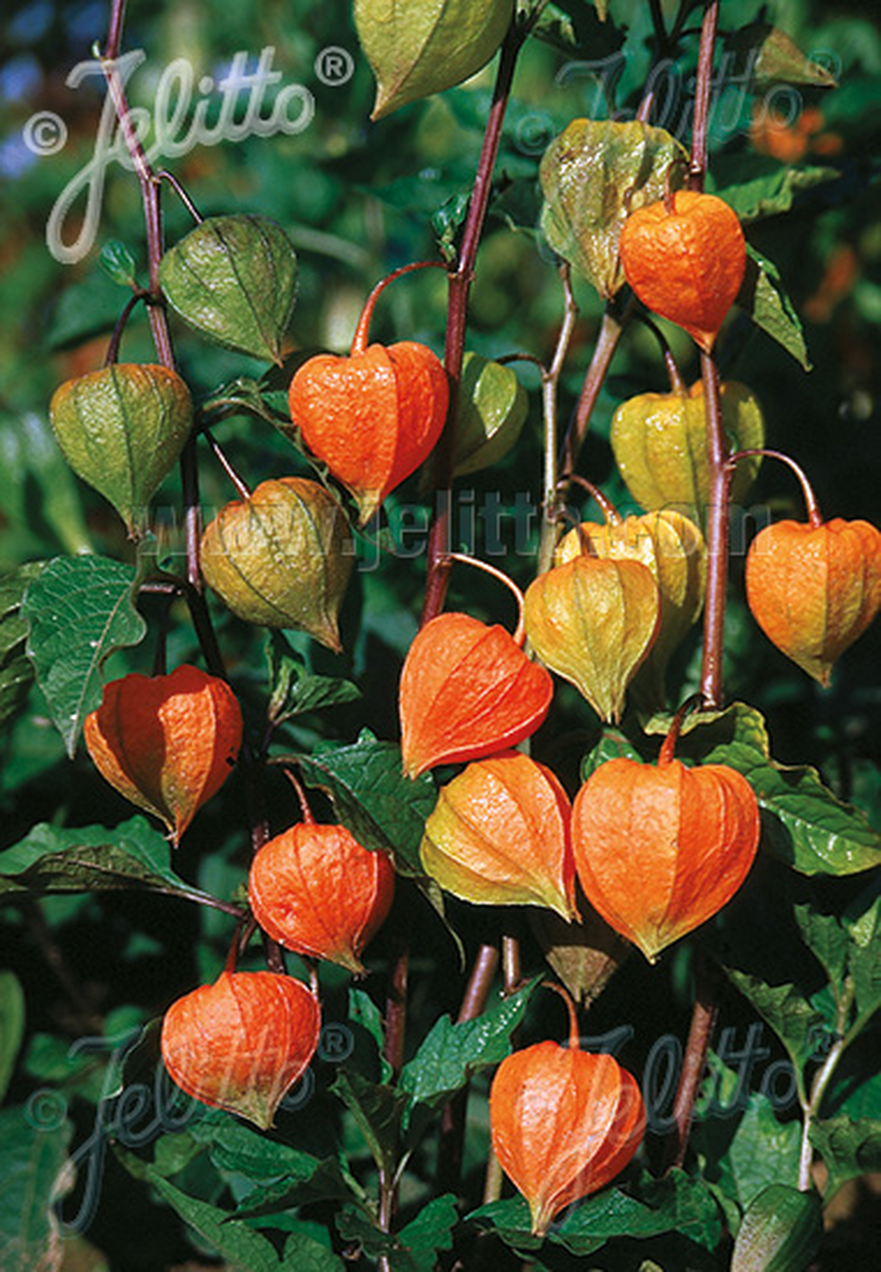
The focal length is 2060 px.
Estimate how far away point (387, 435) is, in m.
0.554
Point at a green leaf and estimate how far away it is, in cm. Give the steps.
Pixel: (79, 632)
Endpoints: (68, 752), (91, 558)
Size in the image = sqrt((91 - 68)^2 + (752 - 558)^2) = 195 px
True size: about 5.1 cm
Distance from the camera = focal length * true size / size in the image = 2060 * 5.1 / 195 = 53.9 cm
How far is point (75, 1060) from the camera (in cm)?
75.5
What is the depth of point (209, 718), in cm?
56.9
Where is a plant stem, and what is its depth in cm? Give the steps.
Pixel: (458, 327)
Endpoints: (426, 618), (514, 21)
Size in the image = sqrt((514 - 426)^2 + (618 - 21)^2) = 603 px
True size: about 17.2 cm
Distance from the camera = focal length * true size / size in the image = 2060 * 17.2 / 603 = 58.8 cm
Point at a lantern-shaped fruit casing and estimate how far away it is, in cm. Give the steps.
Pixel: (662, 845)
Endpoints: (602, 914), (731, 768)
Size in the image = sqrt((731 - 602)^2 + (914 - 768)^2) = 195 px
True size: about 5.2 cm
Distance from the camera = focal length * true size / size in the image = 2060 * 5.2 / 195 = 54.9 cm
